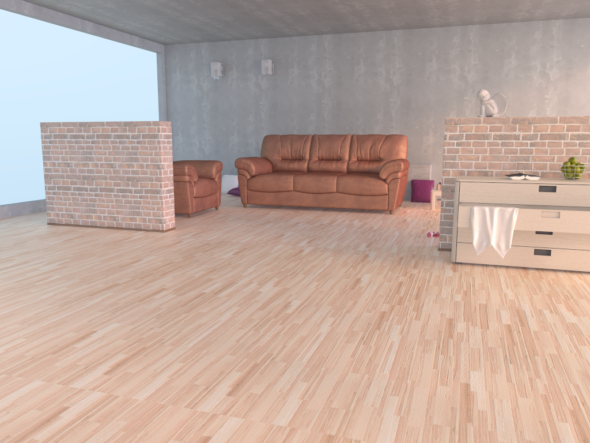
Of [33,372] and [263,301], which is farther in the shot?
[263,301]

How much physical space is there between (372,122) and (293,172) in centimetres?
170

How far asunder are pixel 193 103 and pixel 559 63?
558 cm

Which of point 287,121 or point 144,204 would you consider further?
point 287,121

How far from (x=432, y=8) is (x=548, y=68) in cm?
194

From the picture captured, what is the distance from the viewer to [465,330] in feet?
7.90

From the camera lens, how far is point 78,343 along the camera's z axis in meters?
2.24

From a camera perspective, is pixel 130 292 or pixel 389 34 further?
pixel 389 34

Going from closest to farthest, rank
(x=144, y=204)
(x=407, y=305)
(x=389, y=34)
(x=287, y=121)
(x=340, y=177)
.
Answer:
(x=407, y=305) < (x=144, y=204) < (x=340, y=177) < (x=389, y=34) < (x=287, y=121)

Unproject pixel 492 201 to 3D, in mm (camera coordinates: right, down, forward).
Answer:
(1366, -138, 3536)

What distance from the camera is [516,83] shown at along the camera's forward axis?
707 cm

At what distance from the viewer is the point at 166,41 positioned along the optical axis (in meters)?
8.33

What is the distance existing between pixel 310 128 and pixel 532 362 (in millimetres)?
6398

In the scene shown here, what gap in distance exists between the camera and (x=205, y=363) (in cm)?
205

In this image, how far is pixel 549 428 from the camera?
1.58 metres

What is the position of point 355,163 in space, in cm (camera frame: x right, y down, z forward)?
(80, -77, 681)

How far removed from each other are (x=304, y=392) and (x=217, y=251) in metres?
2.40

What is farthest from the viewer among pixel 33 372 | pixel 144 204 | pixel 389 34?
pixel 389 34

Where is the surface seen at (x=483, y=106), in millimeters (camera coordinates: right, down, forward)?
(1457, -887, 3944)

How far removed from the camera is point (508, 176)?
361cm

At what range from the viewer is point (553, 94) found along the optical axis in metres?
6.94

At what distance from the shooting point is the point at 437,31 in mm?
7292

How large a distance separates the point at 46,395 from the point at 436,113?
6.74 metres
